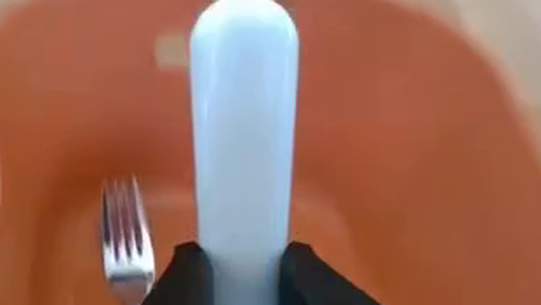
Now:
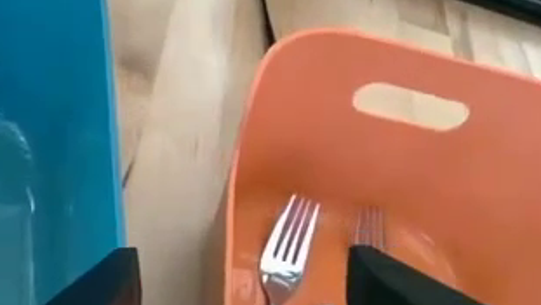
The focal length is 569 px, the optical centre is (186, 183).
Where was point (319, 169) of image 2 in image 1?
[158, 145]
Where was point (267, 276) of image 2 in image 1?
[116, 282]
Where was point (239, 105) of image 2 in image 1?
hidden
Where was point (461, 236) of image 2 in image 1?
[344, 186]
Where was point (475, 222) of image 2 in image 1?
[352, 168]
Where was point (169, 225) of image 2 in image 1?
hidden
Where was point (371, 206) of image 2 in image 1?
hidden
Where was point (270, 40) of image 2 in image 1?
hidden
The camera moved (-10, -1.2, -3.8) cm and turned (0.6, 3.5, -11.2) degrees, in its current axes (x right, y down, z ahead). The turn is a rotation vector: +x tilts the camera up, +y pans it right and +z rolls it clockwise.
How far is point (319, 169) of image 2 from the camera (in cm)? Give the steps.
Match in image 1: (158, 145)
Lens distortion: small
Without the rotation = (158, 145) rotated by (-0.6, -3.5, 11.2) degrees = (131, 143)
Parallax in x = 131 - 319 = -188 px
Pixels from centre = 131 - 186 = -55 px
Depth = (focal length * move right - pixels from centre * move ahead) / parallax = (569 * (-10) - (-55) * (-3.8)) / (-188) = (-5690 - 209) / (-188) = -5899 / (-188) = 31.4 cm
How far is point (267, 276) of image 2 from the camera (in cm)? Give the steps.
Match in image 1: (116, 282)
Lens distortion: small
Without the rotation = (116, 282) rotated by (-0.6, -3.5, 11.2) degrees = (62, 270)
Parallax in x = 62 - 267 = -205 px
Pixels from centre = 62 - 186 = -124 px
Depth = (focal length * move right - pixels from centre * move ahead) / parallax = (569 * (-10) - (-124) * (-3.8)) / (-205) = (-5690 - 471.2) / (-205) = -6161.2 / (-205) = 30.1 cm
